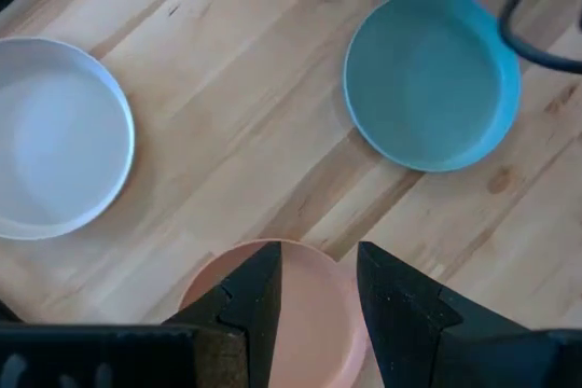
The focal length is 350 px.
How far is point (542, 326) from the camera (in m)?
0.379
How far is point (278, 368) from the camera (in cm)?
35.3
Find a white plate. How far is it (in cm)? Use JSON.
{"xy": [39, 124], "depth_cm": 33.4}
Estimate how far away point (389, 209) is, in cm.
36.6
